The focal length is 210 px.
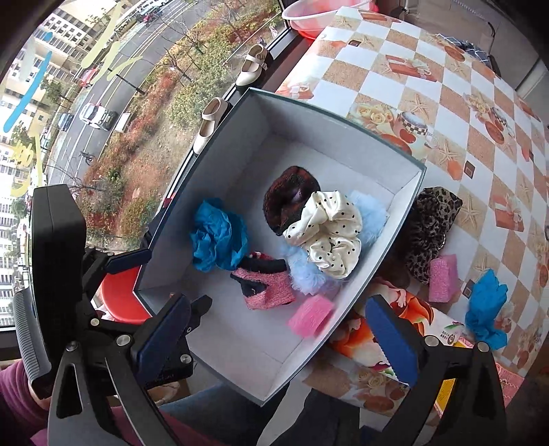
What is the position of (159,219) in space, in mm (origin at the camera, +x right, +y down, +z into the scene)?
(-315, -42, 507)

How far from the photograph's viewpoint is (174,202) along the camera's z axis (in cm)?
20.4

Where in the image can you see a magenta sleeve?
[14,388]

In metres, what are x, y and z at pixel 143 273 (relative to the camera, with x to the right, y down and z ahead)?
(-0.158, 0.047, 0.212)

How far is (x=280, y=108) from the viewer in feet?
0.68

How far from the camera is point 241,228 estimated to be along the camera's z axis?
24.0 cm

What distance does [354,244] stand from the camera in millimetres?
191

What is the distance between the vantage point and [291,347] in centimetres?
25.3

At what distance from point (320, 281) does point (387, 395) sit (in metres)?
0.22

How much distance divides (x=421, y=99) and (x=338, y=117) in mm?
213

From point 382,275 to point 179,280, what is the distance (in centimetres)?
28.5

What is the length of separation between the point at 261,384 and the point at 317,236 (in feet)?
0.58

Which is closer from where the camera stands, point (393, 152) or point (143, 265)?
point (393, 152)

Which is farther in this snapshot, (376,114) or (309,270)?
(376,114)

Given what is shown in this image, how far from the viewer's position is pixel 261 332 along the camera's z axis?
0.26 m

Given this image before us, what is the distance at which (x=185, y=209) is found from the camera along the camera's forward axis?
0.740 ft

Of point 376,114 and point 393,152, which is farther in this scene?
point 376,114

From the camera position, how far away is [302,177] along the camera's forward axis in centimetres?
20.2
